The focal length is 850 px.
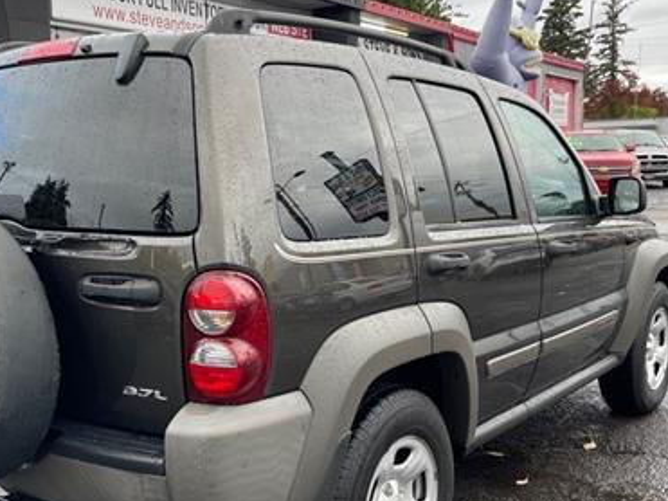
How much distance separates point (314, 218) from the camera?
2696 millimetres

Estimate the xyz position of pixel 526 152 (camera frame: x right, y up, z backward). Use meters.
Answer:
(0.88, 0.45, -4.08)

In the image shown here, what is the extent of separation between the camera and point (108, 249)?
2.57 meters

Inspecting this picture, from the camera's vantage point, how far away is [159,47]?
2652 mm

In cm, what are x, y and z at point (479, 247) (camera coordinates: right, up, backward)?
(56, 1, -338)

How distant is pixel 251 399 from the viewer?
243cm

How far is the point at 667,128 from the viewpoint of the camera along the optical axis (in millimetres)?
80182

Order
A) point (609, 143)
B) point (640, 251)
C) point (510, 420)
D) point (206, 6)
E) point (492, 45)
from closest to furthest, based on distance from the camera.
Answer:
point (510, 420) < point (640, 251) < point (492, 45) < point (206, 6) < point (609, 143)

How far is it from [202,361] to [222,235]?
1.20 ft

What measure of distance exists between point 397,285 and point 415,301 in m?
0.12

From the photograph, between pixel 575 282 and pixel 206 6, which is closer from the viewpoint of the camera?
pixel 575 282

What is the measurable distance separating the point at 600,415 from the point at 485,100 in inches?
94.4

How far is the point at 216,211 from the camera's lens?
95.8 inches

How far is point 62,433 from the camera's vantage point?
2668 mm

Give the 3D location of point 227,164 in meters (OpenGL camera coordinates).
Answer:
(-0.31, 0.25, -2.48)

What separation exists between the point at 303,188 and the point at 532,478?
231 centimetres

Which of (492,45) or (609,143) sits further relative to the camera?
(609,143)

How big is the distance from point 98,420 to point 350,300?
0.89 metres

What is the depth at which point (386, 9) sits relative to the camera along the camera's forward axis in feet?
60.4

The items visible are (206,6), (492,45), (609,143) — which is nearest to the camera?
(492,45)

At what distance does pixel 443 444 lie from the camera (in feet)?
10.3

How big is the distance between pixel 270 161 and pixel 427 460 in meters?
1.27

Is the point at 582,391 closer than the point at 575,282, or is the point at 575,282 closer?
the point at 575,282
